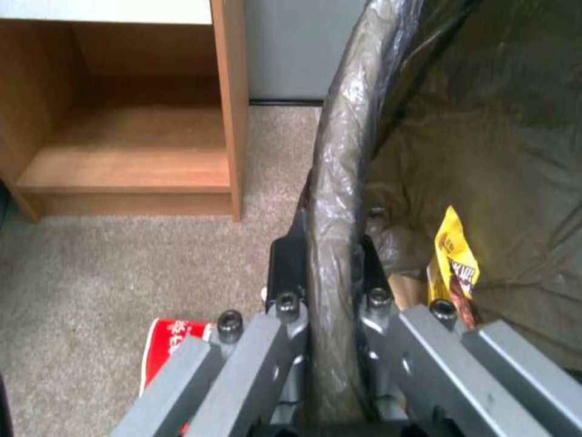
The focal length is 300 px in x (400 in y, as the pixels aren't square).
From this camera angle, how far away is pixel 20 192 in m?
0.52

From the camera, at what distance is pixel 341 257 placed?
0.10 m

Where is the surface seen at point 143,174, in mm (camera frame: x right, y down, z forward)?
(-263, -64, 531)

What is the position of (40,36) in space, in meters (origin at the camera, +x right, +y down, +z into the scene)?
(-0.473, -0.263, 0.561)

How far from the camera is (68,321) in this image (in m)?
0.45

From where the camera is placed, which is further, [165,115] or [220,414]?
[165,115]

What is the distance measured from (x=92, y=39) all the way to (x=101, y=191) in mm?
318

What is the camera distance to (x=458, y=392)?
0.07 m

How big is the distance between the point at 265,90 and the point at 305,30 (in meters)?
0.15

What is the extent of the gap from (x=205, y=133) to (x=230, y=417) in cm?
58.0

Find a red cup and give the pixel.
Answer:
(170, 353)

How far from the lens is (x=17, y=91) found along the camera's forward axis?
0.51 metres

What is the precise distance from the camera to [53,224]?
0.55 m

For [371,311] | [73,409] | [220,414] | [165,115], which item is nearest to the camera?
[220,414]

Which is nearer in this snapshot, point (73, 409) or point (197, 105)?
point (73, 409)

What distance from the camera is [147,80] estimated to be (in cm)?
69.6

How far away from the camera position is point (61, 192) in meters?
0.51

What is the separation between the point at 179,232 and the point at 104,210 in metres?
0.15
